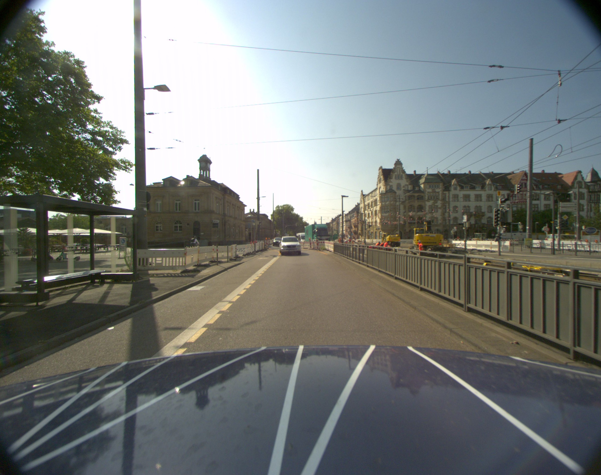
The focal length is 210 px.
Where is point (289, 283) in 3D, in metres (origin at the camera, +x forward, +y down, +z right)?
(7.84, 1.61, -0.47)

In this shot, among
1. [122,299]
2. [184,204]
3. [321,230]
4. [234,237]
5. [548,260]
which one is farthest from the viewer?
[234,237]

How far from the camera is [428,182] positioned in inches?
2454

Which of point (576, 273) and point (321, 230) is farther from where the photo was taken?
point (321, 230)

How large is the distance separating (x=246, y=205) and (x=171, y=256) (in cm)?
4901

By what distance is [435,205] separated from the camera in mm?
62488

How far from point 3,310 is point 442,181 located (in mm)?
77731

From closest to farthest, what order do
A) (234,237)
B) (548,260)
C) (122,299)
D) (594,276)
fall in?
(122,299), (594,276), (548,260), (234,237)

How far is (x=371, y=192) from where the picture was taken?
77742 millimetres

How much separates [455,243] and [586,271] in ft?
68.3

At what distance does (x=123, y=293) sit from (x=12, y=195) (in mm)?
30780

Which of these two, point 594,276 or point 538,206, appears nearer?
point 594,276

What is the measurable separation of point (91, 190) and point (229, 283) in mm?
17835

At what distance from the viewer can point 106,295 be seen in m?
6.15

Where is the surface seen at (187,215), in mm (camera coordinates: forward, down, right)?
(36217, -4201, -19560)

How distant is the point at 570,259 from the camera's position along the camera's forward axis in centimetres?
1332

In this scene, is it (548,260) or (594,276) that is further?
(548,260)

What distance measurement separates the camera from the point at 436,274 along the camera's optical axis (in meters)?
4.35

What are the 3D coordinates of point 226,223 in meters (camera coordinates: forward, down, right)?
(41.51, -3.17, -14.83)

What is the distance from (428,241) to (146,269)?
23.3 meters

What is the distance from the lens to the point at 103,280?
7.13 m

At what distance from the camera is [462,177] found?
225 ft

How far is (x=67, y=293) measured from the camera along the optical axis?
20.5 ft
